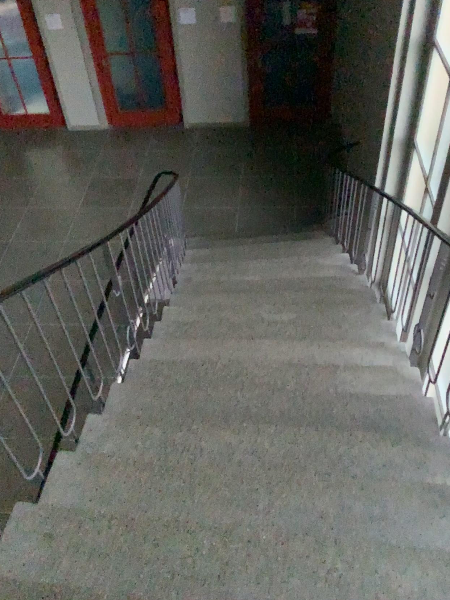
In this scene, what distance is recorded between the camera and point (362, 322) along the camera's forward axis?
3.84 m

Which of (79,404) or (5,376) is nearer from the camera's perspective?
(5,376)

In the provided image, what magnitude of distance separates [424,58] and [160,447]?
358 centimetres

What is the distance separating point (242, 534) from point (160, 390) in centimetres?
114

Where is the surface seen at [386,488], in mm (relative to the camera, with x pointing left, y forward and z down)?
(-614, 2180, 715)

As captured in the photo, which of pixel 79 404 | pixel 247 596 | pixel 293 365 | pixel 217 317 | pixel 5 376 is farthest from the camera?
pixel 217 317

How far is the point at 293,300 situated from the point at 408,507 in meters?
2.33

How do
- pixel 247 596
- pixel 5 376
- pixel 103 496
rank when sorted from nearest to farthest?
pixel 247 596
pixel 5 376
pixel 103 496

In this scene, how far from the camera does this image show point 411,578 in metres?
1.78

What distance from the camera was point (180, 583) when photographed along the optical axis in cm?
175

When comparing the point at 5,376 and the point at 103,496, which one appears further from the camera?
the point at 103,496

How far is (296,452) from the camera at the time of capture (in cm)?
240

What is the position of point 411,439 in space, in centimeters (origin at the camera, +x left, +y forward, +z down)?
(-82, 252, 61)

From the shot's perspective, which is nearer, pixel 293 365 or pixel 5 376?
pixel 5 376

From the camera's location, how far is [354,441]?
250cm

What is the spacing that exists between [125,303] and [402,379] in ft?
5.21

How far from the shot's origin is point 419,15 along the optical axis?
429 centimetres

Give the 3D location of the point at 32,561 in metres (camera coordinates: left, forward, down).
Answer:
(0.61, 1.83, 0.83)

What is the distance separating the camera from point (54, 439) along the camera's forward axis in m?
2.34

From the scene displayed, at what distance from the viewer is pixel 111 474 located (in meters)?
2.27

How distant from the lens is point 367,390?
293cm

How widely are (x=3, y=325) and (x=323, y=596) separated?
1302 millimetres

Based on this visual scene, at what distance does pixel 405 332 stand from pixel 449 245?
0.97 m
